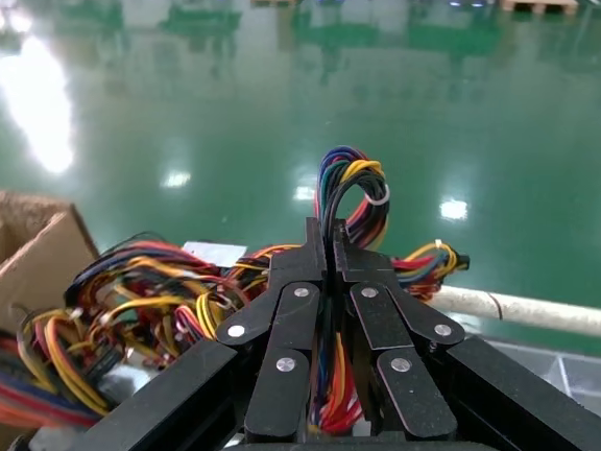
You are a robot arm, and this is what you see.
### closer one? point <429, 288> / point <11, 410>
Point <11, 410>.

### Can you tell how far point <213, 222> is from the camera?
2124 mm.

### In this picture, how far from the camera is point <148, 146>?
2713 mm.

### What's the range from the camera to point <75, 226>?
443 mm.

